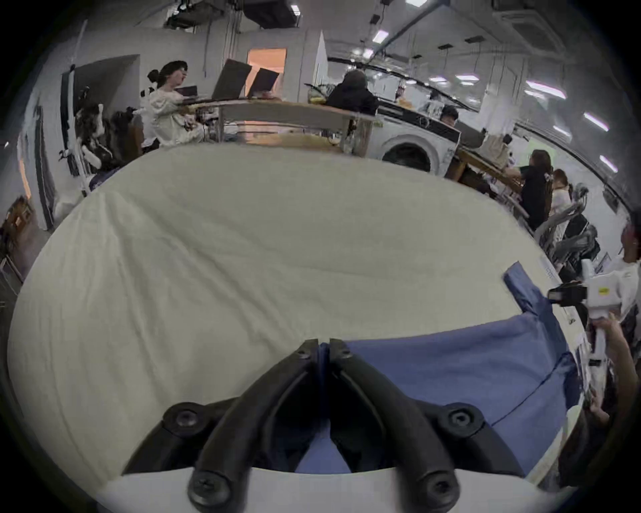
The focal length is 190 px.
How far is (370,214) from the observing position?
360 millimetres

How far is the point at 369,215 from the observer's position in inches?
14.09

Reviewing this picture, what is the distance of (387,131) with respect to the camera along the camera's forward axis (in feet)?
2.93

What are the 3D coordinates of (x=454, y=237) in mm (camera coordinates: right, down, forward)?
(304, -44, 365)

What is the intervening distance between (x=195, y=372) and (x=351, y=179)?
511 millimetres

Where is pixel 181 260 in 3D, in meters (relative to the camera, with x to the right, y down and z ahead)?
(-0.190, 0.004, 0.214)

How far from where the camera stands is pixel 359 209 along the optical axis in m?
0.37

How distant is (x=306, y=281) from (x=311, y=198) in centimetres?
20.1

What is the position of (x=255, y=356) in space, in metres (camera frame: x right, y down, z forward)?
(-0.062, 0.095, 0.158)

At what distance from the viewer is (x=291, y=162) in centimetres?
50.8

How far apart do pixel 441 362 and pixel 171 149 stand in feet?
3.52

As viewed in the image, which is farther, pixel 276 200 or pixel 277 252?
pixel 276 200

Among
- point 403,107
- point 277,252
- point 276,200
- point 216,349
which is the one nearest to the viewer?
point 216,349

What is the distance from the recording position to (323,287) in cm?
22.6

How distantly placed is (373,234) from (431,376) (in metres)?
0.24

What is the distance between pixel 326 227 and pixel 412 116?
41.27 inches

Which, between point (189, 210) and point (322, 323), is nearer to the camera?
point (322, 323)

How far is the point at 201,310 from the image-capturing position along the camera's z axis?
0.580ft

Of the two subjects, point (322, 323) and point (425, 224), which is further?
point (425, 224)

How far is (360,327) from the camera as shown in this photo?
197 millimetres

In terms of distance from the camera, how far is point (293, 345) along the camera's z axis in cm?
17.3

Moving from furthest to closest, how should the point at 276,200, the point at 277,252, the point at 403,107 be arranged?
the point at 403,107, the point at 276,200, the point at 277,252

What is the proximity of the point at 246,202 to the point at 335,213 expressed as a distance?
0.549 ft
